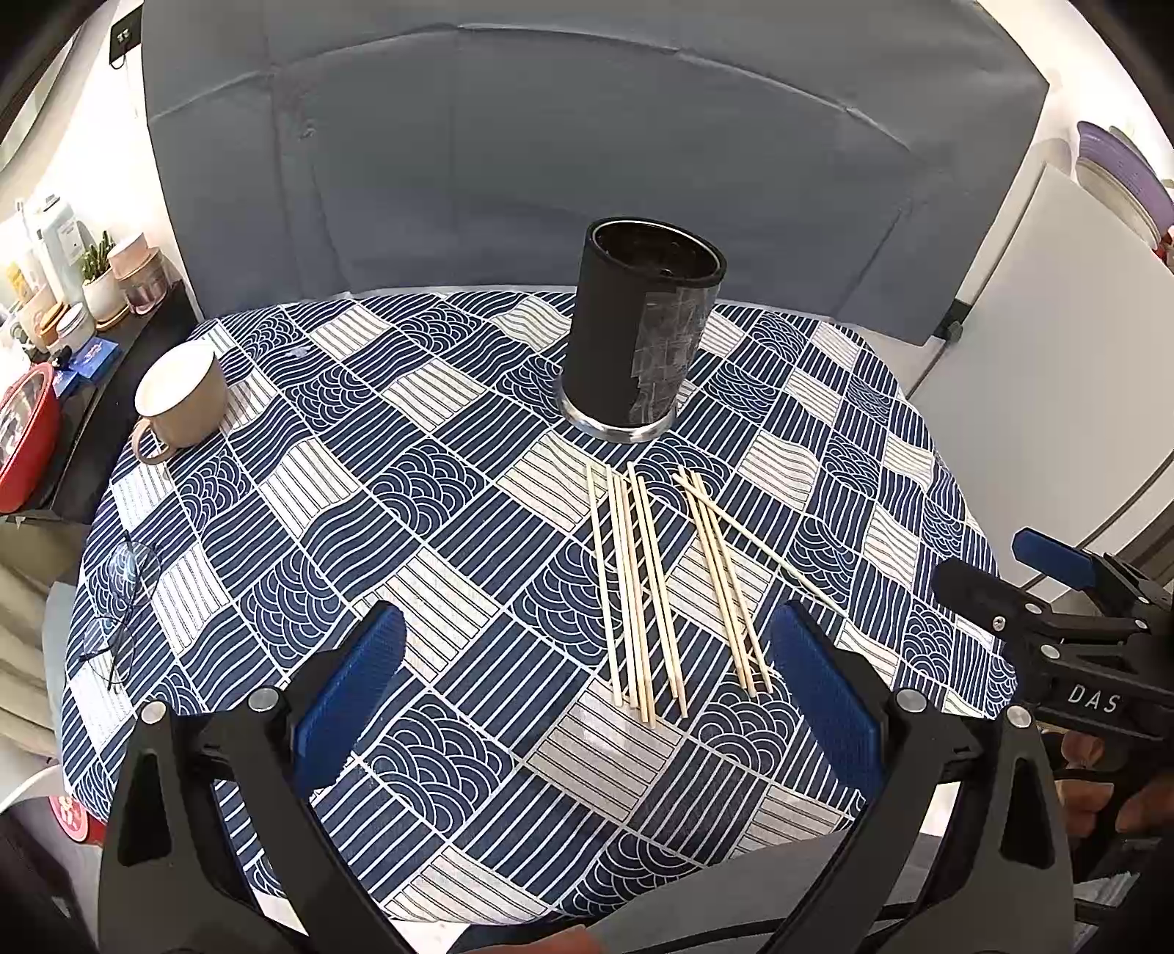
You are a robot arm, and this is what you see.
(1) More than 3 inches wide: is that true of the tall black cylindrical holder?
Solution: Yes
